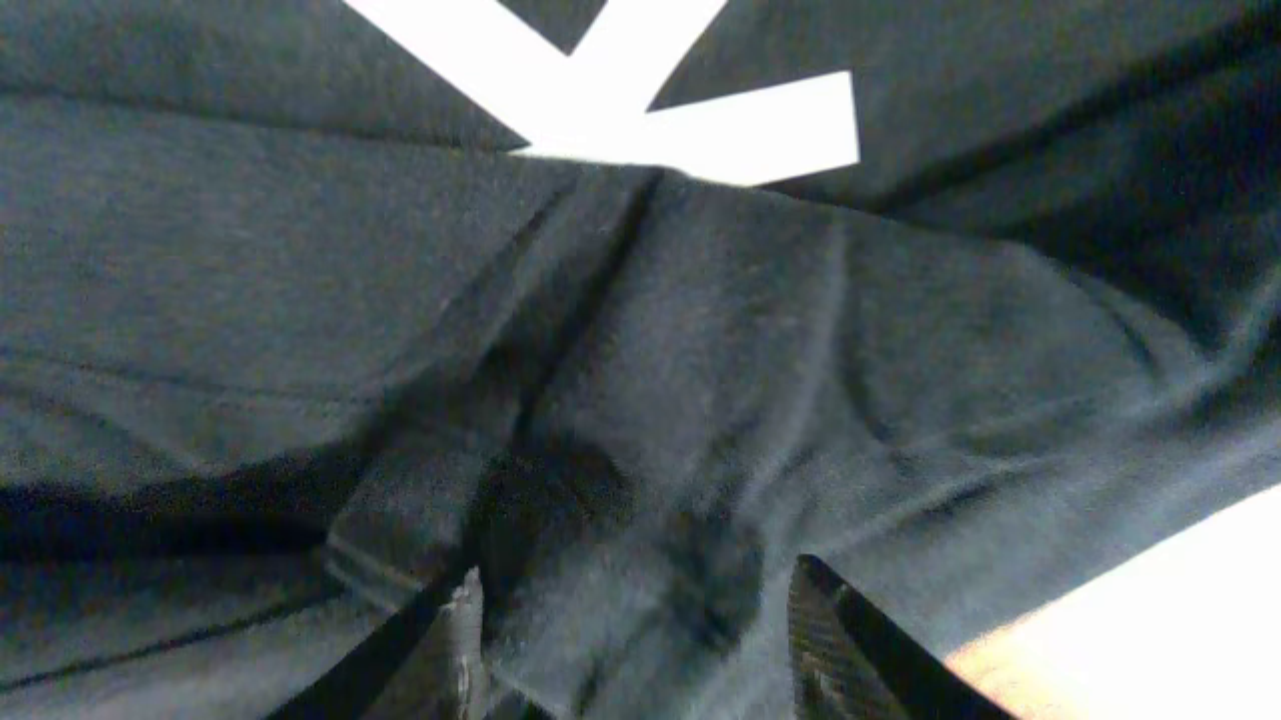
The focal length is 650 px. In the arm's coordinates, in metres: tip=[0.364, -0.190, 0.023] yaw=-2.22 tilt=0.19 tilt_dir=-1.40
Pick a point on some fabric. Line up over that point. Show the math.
Fabric: at (621, 381)
Spot straight below the gripper: (618, 494)
Error right in the image ≈ 0.001 m
Error up in the image ≈ 0.022 m
Image right, in the arm's axes = (cos(yaw), sin(yaw)) = (cos(-2.22), sin(-2.22)) = (-0.605, -0.797)
Image up, in the arm's axes = (-sin(yaw), cos(yaw)) = (0.797, -0.605)
Move = error right × image right + error up × image up = 0.001 × (-0.605, -0.797) + 0.022 × (0.797, -0.605) = (0.017, -0.014) m
New position = tip + move = (0.364, -0.190) + (0.017, -0.014) = (0.381, -0.204) m
Distance to move = √(0.017² + (-0.014)²) = 0.022 m
Lined up before the move (within 0.02 m)? 0.022 ≥ 0.02, so no
